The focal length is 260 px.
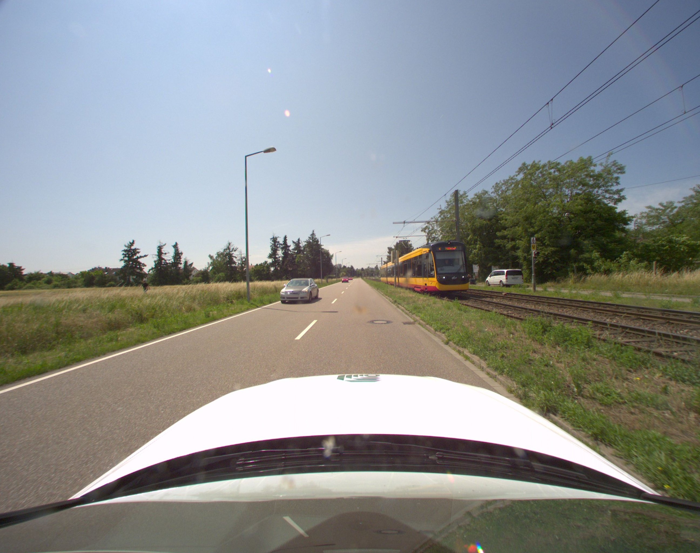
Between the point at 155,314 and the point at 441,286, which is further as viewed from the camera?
the point at 441,286

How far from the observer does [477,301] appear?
554 inches

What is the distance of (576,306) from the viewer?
33.2 feet

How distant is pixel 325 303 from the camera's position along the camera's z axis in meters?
15.8

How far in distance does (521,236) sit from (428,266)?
651 inches

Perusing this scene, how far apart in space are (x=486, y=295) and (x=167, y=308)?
17.1 m

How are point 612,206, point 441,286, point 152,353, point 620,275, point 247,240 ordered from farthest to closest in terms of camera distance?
point 612,206 → point 620,275 → point 441,286 → point 247,240 → point 152,353

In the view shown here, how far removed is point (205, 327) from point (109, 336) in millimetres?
2448

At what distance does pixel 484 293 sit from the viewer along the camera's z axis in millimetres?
19577

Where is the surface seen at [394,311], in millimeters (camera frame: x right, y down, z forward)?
(1738, 1589, 11566)

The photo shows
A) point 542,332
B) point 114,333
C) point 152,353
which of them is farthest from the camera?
point 114,333

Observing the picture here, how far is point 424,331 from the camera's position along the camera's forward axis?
7169mm

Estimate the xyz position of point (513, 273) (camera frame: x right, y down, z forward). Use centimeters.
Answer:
(1641, -18, 2713)

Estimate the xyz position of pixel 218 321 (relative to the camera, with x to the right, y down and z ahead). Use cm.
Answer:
(-498, 169, 954)

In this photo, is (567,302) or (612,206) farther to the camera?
(612,206)

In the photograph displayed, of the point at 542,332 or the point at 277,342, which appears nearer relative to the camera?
the point at 542,332

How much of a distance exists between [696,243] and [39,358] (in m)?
37.8

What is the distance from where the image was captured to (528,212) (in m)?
26.7

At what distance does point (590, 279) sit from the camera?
68.5ft

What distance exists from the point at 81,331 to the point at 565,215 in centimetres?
3050

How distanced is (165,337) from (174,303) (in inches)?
193

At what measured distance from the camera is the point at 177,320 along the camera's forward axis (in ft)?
29.1

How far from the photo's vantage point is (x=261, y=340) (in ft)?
21.5
